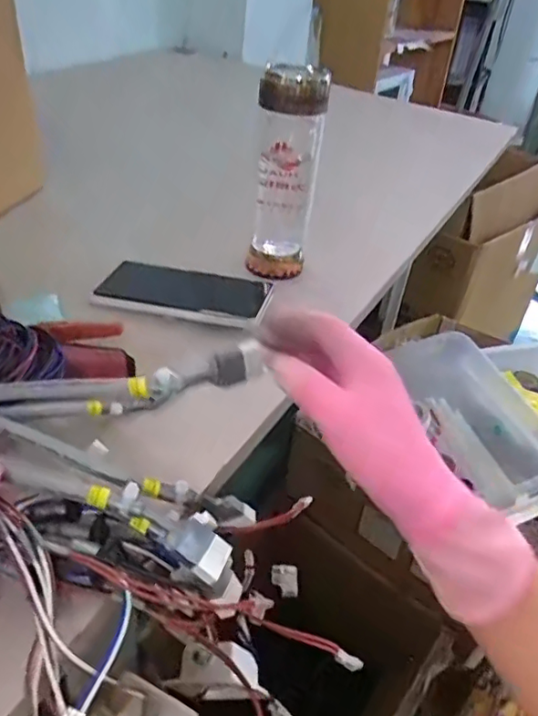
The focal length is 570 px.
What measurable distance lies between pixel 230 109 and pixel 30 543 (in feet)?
4.897

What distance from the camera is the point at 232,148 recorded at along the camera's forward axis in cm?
163.5

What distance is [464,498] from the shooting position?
0.324 m

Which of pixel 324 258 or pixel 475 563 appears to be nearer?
pixel 475 563

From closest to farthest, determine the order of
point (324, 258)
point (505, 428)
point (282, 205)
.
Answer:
point (282, 205) → point (505, 428) → point (324, 258)

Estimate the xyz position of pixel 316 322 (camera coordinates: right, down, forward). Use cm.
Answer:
(3.1, -2.3, 36.8)

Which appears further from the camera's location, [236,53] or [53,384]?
[236,53]

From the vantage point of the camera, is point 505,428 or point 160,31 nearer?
point 505,428

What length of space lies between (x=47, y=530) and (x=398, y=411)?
0.209 metres

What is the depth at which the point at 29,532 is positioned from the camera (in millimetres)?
294

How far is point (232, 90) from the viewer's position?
1.524m

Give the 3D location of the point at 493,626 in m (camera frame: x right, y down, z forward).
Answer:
(0.125, 0.149, 0.319)

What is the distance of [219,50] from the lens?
1447 millimetres

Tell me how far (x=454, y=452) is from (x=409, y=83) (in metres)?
1.893

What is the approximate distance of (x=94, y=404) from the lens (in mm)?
393

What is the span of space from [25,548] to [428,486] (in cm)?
21.6

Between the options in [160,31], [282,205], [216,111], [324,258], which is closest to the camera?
[282,205]

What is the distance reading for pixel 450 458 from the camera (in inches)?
34.46

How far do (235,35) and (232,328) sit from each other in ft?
3.875

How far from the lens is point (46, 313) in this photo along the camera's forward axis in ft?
1.636

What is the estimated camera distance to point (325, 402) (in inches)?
13.23

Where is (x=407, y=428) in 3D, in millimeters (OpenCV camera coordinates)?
(79, 41, 328)

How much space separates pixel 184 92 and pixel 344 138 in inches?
18.82
